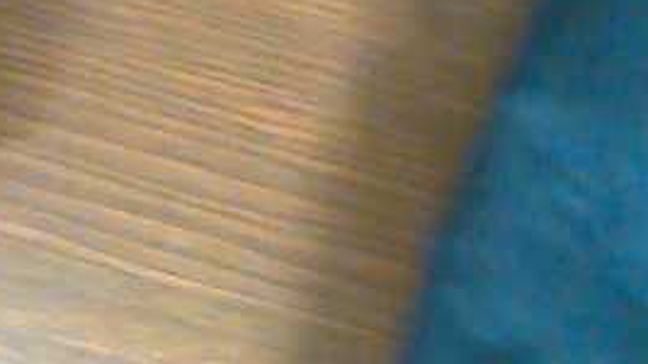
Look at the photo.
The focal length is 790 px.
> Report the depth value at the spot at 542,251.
21.4 cm
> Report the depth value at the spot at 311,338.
23.0 cm
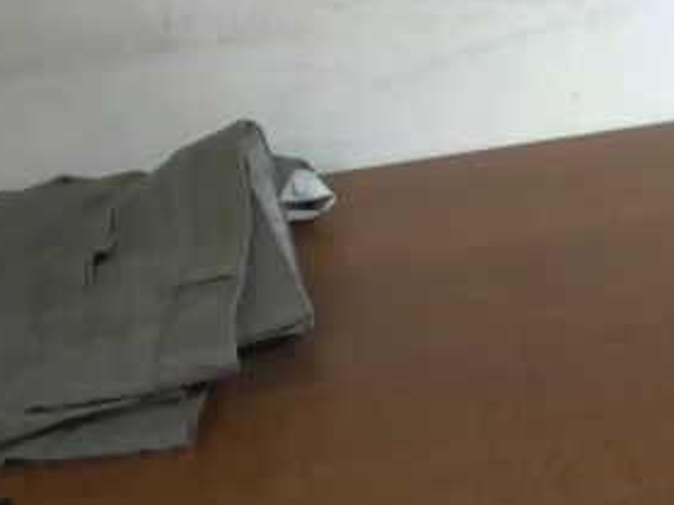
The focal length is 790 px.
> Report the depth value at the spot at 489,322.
41.9 cm
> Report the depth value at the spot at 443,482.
32.7 cm
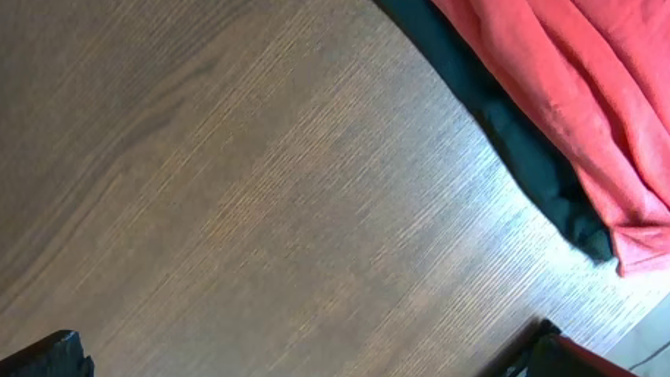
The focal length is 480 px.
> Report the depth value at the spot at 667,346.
41.7 cm
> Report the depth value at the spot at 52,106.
31.7 cm
